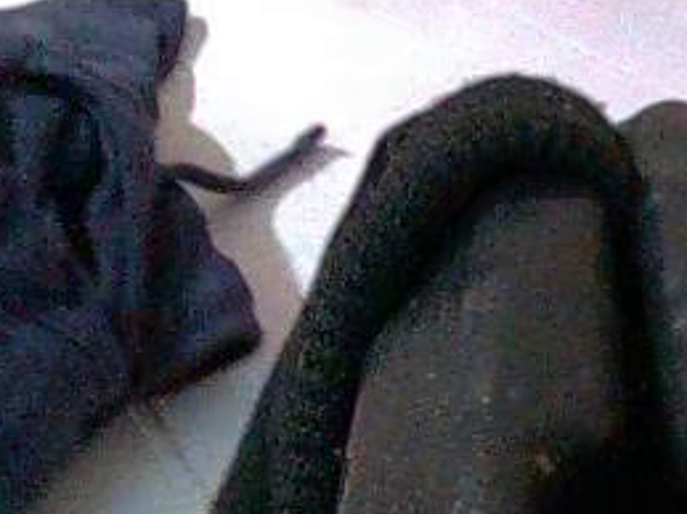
What depth does the camera see the spot at pixel (152, 181) at in cm? Number only. 31.9
What depth does the camera see the spot at pixel (165, 451) at in cm? Number only. 29.7
What depth does the camera see the spot at pixel (266, 268) at in cm? Number only. 38.5
What depth does the camera see the spot at pixel (17, 377) at in cm? Number only. 25.6
What depth does the camera see the spot at pixel (659, 351) at in cm? Number only. 6.3
What depth does the camera see the spot at pixel (62, 83) at in cm? Number only. 34.0
Please tell me the depth of the spot at pixel (664, 282) as seen from the camera. [cm] Number only. 6.6
Distance between the spot at pixel (152, 181) and the spot at pixel (62, 83) please
[cm] Number only. 4.9
